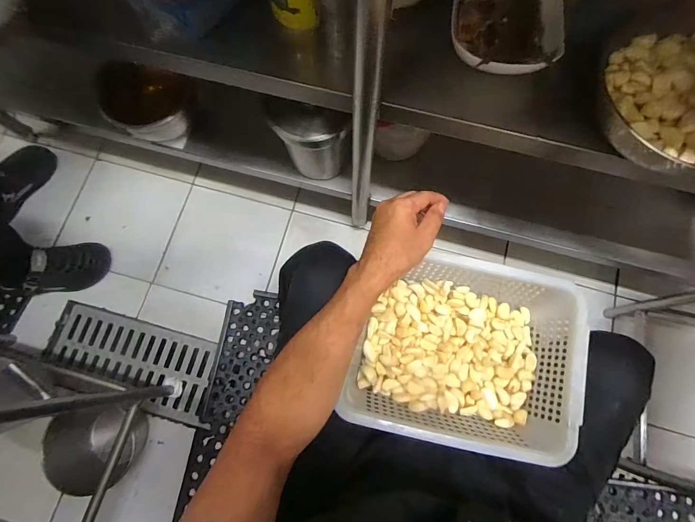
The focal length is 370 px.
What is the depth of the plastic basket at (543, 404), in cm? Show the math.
Endpoints: (359, 337), (585, 388)
True size ≈ 32.5 cm
Size in pixels = √((585 - 359)² + (388 - 337)²) = 232 px
Distance from the camera = focal length × true size / size in pixels = 370 × 32.5 / 232 = 51.8 cm
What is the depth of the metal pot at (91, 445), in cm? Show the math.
Endpoints: (41, 443), (146, 443)
True size ≈ 22.8 cm
Size in pixels = 146 - 41 = 105 px
Distance from the camera = focal length × true size / size in pixels = 370 × 22.8 / 105 = 80.3 cm
